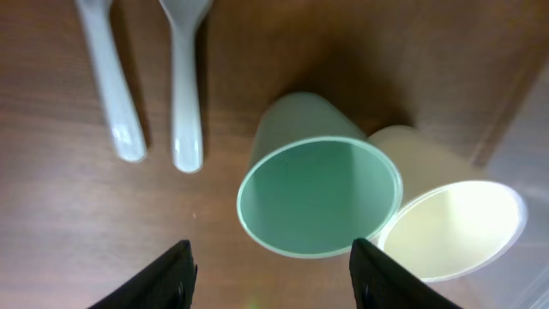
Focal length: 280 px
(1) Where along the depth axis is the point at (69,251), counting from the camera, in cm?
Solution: approximately 27 cm
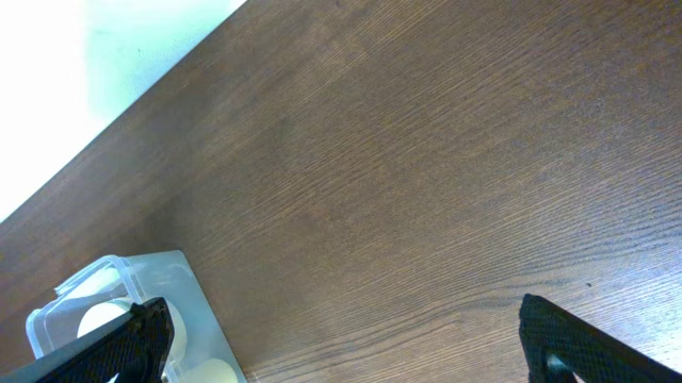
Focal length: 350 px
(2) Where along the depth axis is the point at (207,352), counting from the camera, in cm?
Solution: approximately 39 cm
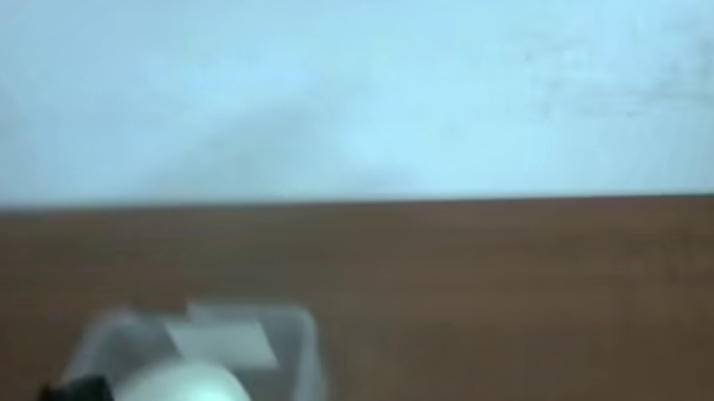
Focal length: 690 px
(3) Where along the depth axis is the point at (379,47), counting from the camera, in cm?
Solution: approximately 60 cm
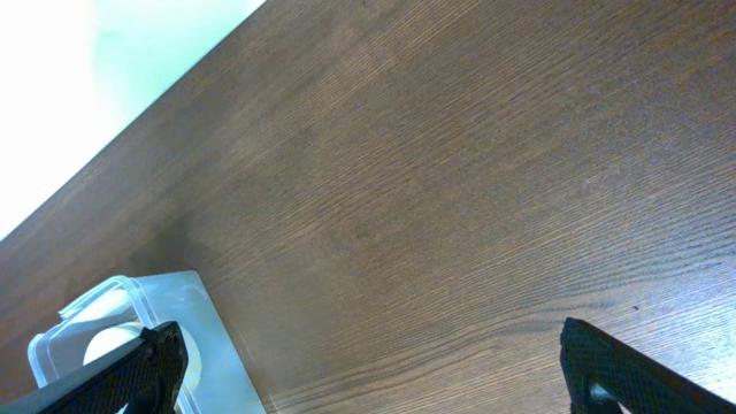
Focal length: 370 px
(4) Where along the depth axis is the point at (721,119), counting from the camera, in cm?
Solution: approximately 27 cm
